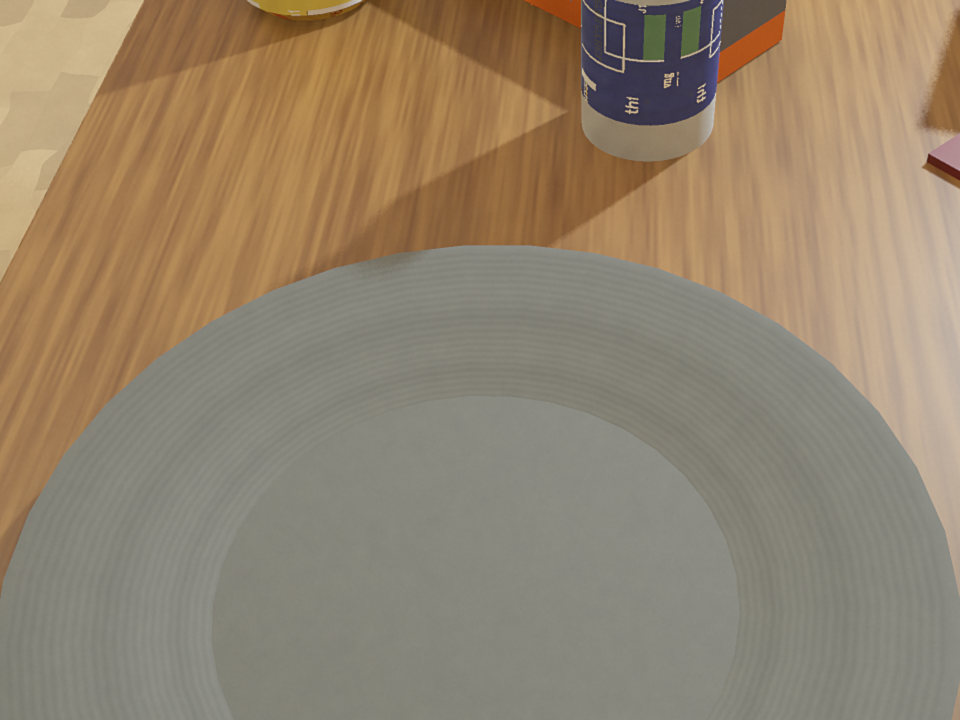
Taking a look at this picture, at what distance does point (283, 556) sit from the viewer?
34.0cm

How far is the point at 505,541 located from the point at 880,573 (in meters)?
0.093

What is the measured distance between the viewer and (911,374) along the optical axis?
37.7 centimetres

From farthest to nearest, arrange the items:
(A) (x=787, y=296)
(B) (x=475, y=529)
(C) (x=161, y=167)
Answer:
(C) (x=161, y=167), (A) (x=787, y=296), (B) (x=475, y=529)

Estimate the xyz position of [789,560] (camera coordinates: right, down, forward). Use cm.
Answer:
(7.6, 4.9, 32.5)

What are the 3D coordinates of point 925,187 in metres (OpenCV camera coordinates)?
(0.147, -0.057, 0.434)

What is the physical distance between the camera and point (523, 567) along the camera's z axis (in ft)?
1.094

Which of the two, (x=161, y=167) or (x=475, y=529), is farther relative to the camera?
(x=161, y=167)

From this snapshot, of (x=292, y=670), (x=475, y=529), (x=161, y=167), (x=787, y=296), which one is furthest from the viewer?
(x=161, y=167)

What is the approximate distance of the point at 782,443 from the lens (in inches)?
13.63

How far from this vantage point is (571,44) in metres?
0.505

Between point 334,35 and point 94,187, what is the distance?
11.9cm

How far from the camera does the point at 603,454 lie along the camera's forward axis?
35.8cm

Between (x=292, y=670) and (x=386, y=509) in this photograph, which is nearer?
(x=292, y=670)

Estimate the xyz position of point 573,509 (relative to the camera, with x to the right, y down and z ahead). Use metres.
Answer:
(0.025, 0.039, 0.345)

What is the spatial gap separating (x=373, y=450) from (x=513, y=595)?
0.062m

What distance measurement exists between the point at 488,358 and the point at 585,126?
0.395ft

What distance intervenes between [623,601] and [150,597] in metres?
0.117

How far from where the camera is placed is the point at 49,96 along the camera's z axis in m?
1.663

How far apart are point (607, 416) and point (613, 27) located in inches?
5.24

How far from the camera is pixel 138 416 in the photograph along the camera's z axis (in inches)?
14.19

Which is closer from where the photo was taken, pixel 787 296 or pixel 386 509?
pixel 386 509

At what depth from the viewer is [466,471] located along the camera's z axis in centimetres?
35.6
